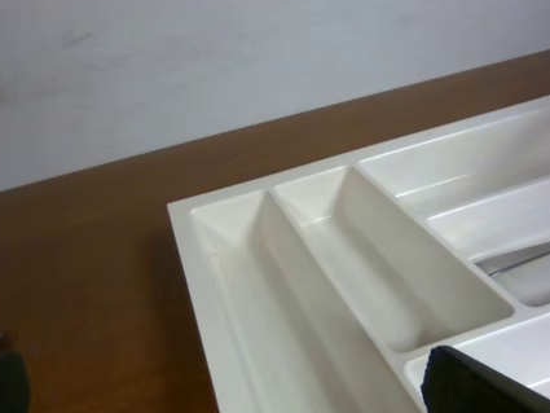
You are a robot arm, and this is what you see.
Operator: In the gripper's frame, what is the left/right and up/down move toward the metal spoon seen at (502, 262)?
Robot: 20.8 cm to the right; 9.4 cm down.
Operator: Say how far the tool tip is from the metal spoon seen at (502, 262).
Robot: About 30.4 cm.
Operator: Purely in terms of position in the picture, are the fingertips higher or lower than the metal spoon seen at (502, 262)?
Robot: Lower.
